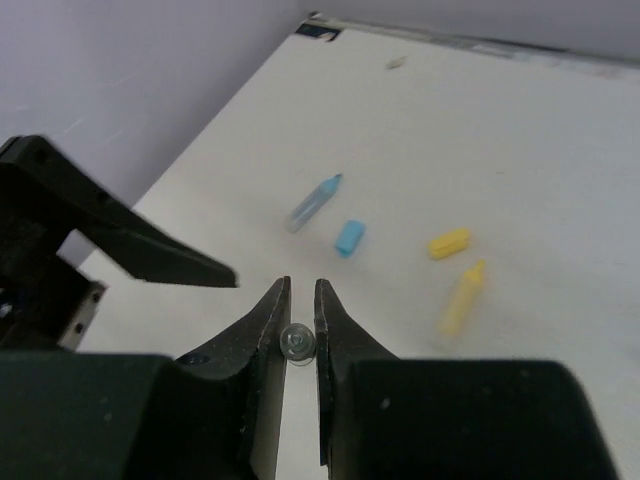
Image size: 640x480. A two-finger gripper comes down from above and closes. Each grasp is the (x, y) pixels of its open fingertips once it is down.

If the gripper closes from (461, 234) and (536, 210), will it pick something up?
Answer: No

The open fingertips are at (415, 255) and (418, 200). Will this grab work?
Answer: No

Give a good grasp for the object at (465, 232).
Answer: [[444, 231], [458, 261]]

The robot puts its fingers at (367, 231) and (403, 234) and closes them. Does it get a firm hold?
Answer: No

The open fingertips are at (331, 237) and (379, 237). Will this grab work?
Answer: Yes

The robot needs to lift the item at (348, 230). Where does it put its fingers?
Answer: [[338, 234], [368, 244]]

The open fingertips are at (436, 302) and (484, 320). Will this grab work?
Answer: Yes

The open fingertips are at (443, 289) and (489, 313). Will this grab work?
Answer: Yes

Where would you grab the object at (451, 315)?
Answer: [[443, 292], [486, 309]]

